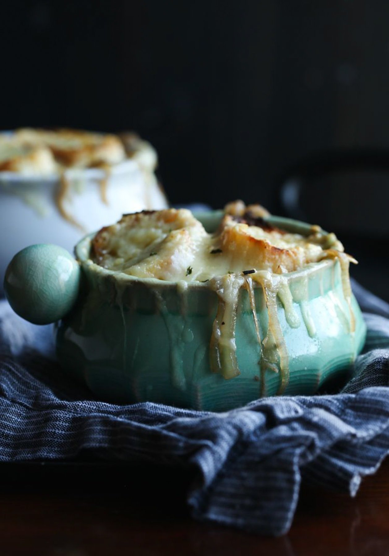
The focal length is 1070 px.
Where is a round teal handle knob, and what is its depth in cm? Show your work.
Pixel: (42, 283)
Edge pixels: (30, 322), (54, 245)
Size in pixels = sqrt((54 - 30)^2 + (322 - 245)^2) = 81 px
Real size: about 3.4 cm
Depth = focal length * real size / size in pixels = 1070 * 3.4 / 81 = 44.9 cm
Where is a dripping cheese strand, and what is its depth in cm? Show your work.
Pixel: (274, 334)
Edge pixels: (267, 273), (281, 392)
Size in pixels = sqrt((281 - 267)^2 + (392 - 273)^2) = 120 px
Real size: about 4.8 cm
Depth = focal length * real size / size in pixels = 1070 * 4.8 / 120 = 42.8 cm
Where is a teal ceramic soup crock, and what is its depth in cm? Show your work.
Pixel: (182, 328)
Edge pixels: (10, 303), (363, 342)
Size in pixels = sqrt((363 - 10)^2 + (342 - 303)^2) = 355 px
Real size: about 14.6 cm
Depth = focal length * real size / size in pixels = 1070 * 14.6 / 355 = 44.0 cm
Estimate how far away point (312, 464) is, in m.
0.39
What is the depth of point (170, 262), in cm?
44.8
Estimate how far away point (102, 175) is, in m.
0.61
